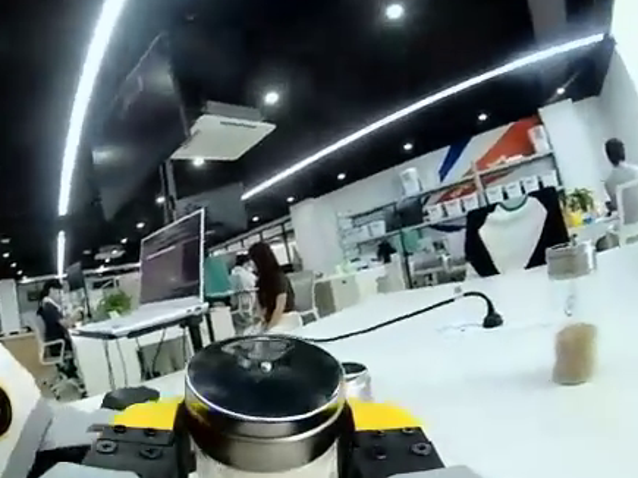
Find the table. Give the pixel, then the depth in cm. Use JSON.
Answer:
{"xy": [502, 424], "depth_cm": 18.5}

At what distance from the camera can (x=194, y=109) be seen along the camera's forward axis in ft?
9.488

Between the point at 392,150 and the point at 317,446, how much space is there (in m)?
5.842

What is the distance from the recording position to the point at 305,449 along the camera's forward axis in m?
0.082

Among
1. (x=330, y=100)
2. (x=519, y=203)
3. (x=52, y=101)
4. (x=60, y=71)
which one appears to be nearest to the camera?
(x=519, y=203)

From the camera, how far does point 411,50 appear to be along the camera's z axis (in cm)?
290.9

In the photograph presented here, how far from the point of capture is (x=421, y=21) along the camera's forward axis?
242.1cm

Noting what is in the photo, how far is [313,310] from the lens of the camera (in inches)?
106.11

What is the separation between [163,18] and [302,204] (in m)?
4.599

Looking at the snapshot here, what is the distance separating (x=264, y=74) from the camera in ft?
9.480

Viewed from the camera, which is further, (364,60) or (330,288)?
(330,288)

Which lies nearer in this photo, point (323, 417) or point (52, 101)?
point (323, 417)

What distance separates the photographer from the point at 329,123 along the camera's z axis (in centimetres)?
424.7

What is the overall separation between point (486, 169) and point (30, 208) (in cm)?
727.5

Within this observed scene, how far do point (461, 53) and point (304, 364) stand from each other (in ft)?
13.359

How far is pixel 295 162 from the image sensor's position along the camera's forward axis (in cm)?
482.9

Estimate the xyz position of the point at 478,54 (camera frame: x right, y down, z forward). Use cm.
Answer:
(207.8, -226.4, 298.7)

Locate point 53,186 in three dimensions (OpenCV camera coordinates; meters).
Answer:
(-3.643, -0.836, 3.146)
